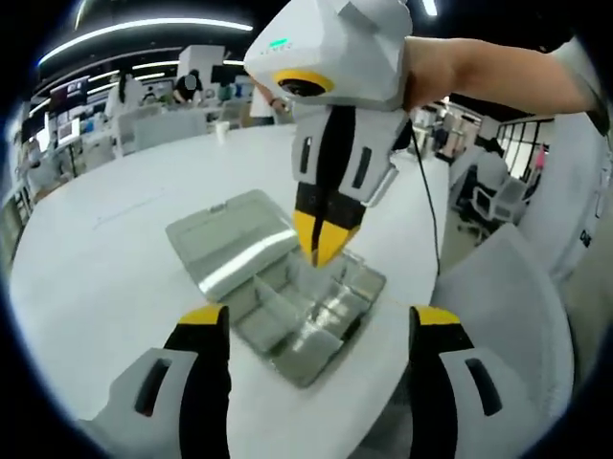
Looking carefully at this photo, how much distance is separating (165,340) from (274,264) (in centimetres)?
16.9

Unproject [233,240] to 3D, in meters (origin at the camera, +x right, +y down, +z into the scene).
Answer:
(-0.105, 0.023, 0.246)

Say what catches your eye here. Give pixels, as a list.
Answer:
- black cable [430,202]
- white table [86,277]
- grey mesh chair [512,316]
- clear plastic box [305,311]

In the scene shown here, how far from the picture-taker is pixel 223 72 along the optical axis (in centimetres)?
250.3

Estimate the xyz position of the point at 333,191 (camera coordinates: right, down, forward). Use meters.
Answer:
(0.013, -0.021, 0.136)

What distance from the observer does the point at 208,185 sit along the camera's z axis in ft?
1.513

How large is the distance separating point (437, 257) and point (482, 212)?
222.5 centimetres

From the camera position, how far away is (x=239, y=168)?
0.569 meters

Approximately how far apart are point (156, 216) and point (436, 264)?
56.8cm

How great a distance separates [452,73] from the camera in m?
0.093

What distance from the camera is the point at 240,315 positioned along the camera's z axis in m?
0.205

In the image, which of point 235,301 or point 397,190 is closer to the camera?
point 235,301

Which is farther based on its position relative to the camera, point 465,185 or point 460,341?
point 465,185

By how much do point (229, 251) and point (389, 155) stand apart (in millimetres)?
207

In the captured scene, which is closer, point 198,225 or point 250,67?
point 250,67

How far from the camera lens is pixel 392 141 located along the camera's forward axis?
104mm

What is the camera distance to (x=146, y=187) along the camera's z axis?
411mm

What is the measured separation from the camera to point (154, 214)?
12.95 inches
